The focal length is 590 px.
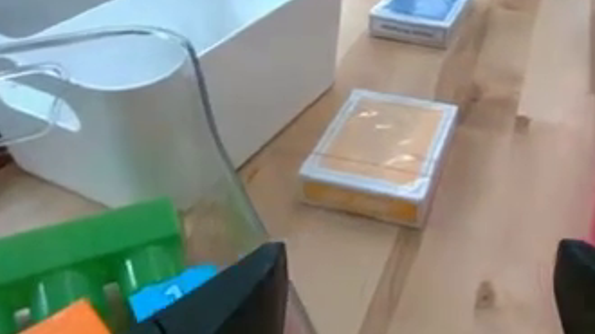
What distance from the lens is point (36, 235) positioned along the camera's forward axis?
236mm

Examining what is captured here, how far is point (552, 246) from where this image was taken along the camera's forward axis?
27.2 centimetres

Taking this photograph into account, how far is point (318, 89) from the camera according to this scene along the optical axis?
38.6 cm

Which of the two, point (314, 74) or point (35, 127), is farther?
point (314, 74)

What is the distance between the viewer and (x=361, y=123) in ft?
1.09

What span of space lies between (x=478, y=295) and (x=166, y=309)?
0.666 ft

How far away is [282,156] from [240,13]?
13.6 centimetres

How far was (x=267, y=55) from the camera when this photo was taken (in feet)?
1.05

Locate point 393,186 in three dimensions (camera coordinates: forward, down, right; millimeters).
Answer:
(286, 10, 48)

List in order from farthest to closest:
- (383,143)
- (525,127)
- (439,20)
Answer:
(439,20) > (525,127) > (383,143)

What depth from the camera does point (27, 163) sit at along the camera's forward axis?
13.11 inches

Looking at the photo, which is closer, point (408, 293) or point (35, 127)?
point (408, 293)

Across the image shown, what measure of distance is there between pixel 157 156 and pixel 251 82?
0.07 m

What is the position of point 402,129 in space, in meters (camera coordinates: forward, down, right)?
(0.324, -0.021, 0.060)

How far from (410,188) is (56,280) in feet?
0.52

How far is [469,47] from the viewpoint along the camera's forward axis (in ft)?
1.44

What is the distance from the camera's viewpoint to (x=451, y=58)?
428 millimetres

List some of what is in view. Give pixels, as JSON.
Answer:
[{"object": "white tray", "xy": [172, 60]}, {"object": "clear tub", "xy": [152, 103]}]
